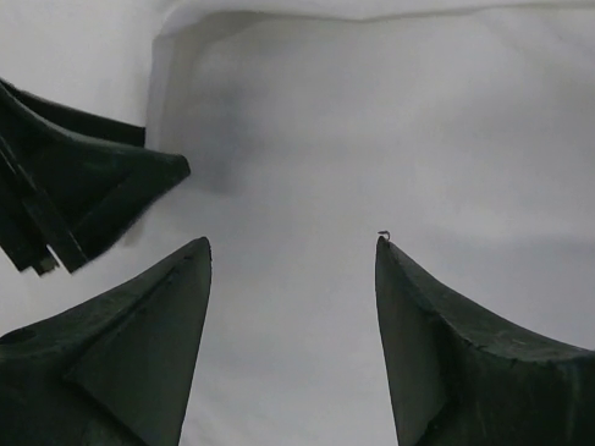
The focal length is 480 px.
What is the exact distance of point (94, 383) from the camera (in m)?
0.074

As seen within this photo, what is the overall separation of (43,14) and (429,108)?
31.4 cm

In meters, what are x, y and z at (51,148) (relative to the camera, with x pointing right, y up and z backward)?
(-0.109, 0.033, -0.213)

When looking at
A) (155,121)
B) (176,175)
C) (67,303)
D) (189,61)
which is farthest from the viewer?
(67,303)

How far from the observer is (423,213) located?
241 millimetres

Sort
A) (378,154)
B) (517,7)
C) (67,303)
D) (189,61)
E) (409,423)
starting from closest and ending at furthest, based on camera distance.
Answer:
(409,423), (517,7), (378,154), (189,61), (67,303)

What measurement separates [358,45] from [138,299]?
0.194 m

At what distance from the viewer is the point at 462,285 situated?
0.236m

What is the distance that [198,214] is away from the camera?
31.4cm

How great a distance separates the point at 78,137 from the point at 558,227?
0.735ft

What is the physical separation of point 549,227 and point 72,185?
22.0 centimetres

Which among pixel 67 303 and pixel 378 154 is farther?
pixel 67 303

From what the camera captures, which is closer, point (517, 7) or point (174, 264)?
point (174, 264)

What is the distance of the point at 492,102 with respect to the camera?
0.713 feet

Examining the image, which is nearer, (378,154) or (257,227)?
(378,154)

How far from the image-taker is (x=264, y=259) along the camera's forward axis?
0.959 feet

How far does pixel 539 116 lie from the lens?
0.684 ft

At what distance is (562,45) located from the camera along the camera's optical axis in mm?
200

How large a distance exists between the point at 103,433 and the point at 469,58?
21.2 cm

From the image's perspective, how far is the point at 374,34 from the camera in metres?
0.241

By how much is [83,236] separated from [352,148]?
0.468 ft

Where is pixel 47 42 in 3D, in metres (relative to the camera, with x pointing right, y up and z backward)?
(-0.196, 0.141, -0.368)

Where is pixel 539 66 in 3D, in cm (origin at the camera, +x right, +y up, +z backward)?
(10.7, 6.9, -20.5)
